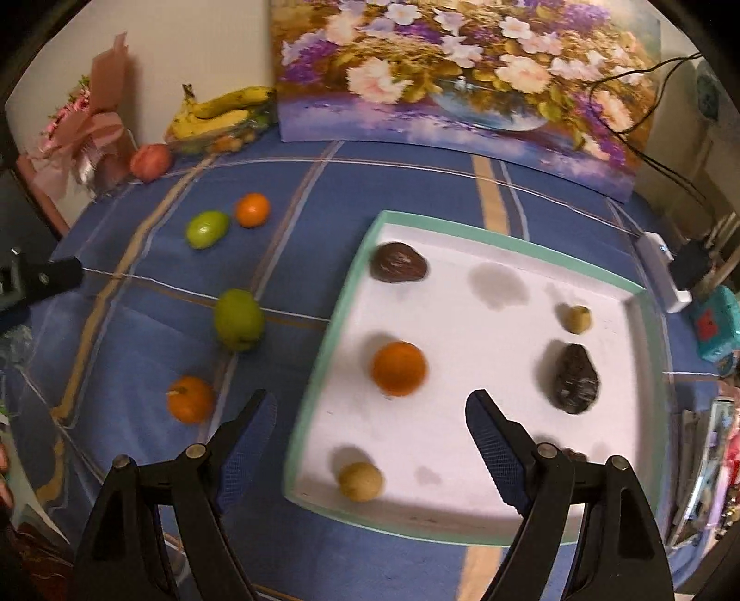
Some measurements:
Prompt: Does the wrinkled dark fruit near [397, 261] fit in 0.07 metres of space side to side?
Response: Yes

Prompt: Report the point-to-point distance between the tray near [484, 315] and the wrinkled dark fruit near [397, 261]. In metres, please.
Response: 0.082 metres

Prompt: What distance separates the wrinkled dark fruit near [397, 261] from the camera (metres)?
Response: 0.208 metres

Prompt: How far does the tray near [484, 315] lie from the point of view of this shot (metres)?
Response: 0.214 metres

